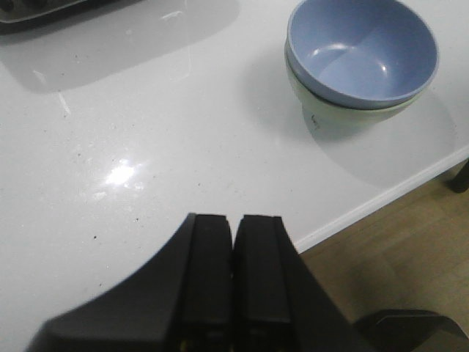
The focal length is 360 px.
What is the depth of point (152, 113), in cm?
37.4
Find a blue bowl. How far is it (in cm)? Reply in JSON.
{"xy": [363, 54], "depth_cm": 37.3}
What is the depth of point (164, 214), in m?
0.32
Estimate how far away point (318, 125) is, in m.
0.36
